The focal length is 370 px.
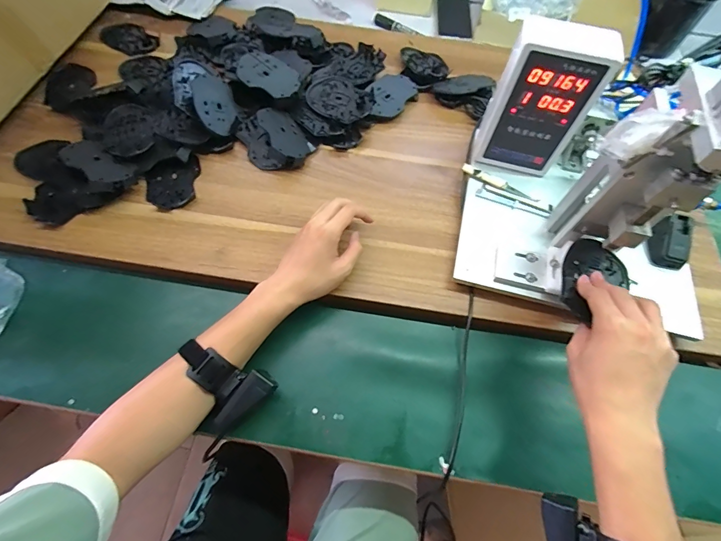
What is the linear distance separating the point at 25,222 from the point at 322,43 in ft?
1.808

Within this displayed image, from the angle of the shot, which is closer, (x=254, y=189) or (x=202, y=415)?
(x=202, y=415)

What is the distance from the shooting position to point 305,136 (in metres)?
0.586

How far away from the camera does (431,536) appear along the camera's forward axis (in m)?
0.821

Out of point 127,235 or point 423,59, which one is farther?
point 423,59

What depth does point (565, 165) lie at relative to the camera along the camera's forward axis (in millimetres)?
551

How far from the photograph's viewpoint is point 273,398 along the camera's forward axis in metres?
0.437

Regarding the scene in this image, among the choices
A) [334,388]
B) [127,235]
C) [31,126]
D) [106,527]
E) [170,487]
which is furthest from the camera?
[170,487]

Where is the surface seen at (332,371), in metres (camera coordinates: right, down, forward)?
(-0.035, 0.125, 0.454)

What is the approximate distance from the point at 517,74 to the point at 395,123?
223 millimetres

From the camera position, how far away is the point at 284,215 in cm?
52.3

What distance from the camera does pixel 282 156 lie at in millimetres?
547

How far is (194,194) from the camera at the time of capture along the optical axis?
0.524 metres

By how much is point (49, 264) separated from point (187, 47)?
1.501 feet

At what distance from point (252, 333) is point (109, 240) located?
0.265 metres

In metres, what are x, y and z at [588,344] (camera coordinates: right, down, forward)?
(0.217, 0.070, 0.349)

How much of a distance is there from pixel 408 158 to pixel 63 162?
1.633 feet

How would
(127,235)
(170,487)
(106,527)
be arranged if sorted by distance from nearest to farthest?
(106,527) → (127,235) → (170,487)

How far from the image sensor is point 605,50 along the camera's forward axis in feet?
1.302

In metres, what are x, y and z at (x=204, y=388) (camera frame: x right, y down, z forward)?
(-0.165, 0.124, 0.386)

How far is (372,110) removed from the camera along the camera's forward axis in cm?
59.1

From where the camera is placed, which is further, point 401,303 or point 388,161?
point 388,161

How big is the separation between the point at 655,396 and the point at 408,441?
0.793 ft
